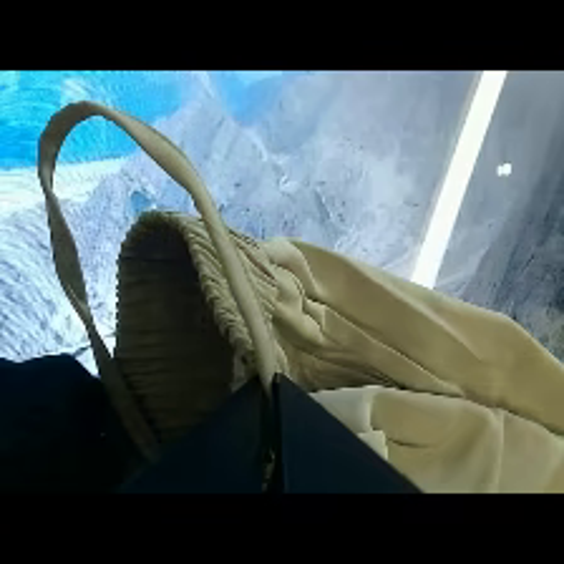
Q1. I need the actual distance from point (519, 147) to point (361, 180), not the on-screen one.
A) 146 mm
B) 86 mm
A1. A

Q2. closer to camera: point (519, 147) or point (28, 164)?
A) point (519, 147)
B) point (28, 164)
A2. B

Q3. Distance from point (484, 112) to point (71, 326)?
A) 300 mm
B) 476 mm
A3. A

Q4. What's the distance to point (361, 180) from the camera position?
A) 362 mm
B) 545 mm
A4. A

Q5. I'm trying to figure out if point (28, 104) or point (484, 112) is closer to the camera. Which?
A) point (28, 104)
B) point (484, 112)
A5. A

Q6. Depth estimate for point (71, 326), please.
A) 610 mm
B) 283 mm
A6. B

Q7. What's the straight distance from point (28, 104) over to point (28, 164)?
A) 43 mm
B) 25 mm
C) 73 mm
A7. B

